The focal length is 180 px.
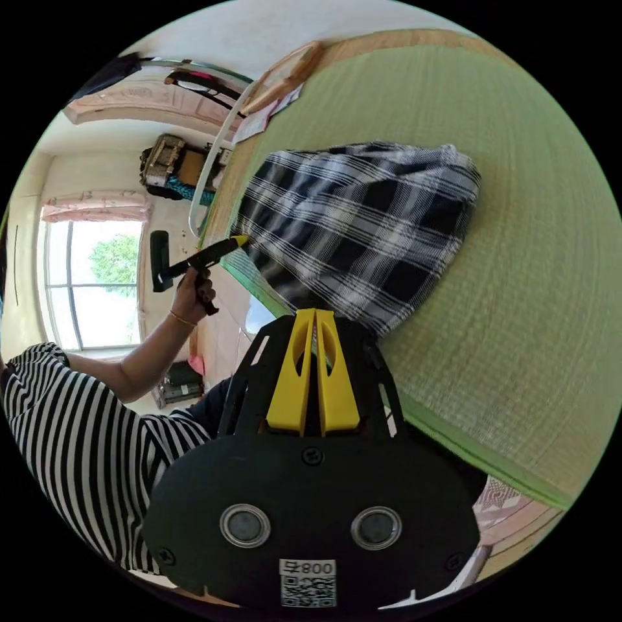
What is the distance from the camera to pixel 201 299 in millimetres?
318

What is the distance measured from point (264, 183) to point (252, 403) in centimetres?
40.5

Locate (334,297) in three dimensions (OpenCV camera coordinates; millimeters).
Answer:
(23, -21, 214)

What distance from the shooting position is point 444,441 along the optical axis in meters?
0.137

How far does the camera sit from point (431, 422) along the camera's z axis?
14.9cm

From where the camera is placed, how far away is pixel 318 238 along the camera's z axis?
0.756 feet

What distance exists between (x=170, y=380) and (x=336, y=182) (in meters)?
3.605

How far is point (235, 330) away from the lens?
1.772 meters

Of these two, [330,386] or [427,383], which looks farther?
[427,383]

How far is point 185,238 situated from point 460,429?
3067mm

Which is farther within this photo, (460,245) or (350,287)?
(350,287)

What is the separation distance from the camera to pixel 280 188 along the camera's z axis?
287mm

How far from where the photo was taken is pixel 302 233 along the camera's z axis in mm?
248

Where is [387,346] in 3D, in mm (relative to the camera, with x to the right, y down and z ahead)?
(78, 34, 187)

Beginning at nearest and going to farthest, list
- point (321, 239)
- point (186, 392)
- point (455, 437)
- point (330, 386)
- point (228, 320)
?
1. point (330, 386)
2. point (455, 437)
3. point (321, 239)
4. point (228, 320)
5. point (186, 392)

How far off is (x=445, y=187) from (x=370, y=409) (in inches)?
8.00

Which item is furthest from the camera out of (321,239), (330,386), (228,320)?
(228,320)

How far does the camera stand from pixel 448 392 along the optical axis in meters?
0.141

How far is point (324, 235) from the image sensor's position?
0.736 feet

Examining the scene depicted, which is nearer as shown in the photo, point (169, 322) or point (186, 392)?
point (169, 322)

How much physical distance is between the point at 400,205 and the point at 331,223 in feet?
0.293

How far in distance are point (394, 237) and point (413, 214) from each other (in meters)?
0.032

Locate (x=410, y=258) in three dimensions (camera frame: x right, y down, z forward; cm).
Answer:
(9.6, -5.7, 16.2)
